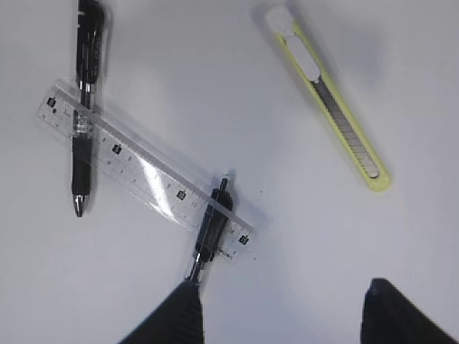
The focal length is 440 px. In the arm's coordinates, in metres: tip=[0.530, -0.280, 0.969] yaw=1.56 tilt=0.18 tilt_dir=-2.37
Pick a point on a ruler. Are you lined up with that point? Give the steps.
Ruler: at (123, 156)
Spot straight below the gripper: (307, 160)
Offset right in the picture ~ -0.118 m
Offset up in the picture ~ 0.003 m
Picture right, in the arm's axes = (cos(yaw), sin(yaw)) = (cos(1.56), sin(1.56)) = (0.011, 1.000)
Picture up, in the arm's axes = (-sin(yaw), cos(yaw)) = (-1.000, 0.011)
Move = offset right * picture right + offset up * picture up = -0.118 * (0.011, 1.000) + 0.003 * (-1.000, 0.011) = (-0.004, -0.118) m
New position = tip + move = (0.530, -0.280) + (-0.004, -0.118) = (0.526, -0.398) m
Distance to move = sqrt((-0.004)**2 + (-0.118)**2) = 0.118 m
Lined up (within 0.02 m)? 0.118 >= 0.02, so no
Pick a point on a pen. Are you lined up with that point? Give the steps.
Pen: at (83, 151)
Spot straight below the gripper: (307, 160)
Offset right in the picture ~ -0.144 m
Offset up in the picture ~ 0.004 m
Picture right, in the arm's axes = (cos(yaw), sin(yaw)) = (cos(1.56), sin(1.56)) = (0.011, 1.000)
Picture up, in the arm's axes = (-sin(yaw), cos(yaw)) = (-1.000, 0.011)
Move = offset right * picture right + offset up * picture up = -0.144 * (0.011, 1.000) + 0.004 * (-1.000, 0.011) = (-0.006, -0.144) m
New position = tip + move = (0.530, -0.280) + (-0.006, -0.144) = (0.524, -0.424) m
Distance to move = sqrt((-0.006)**2 + (-0.144)**2) = 0.144 m
Lined up (within 0.02 m)? 0.144 >= 0.02, so no
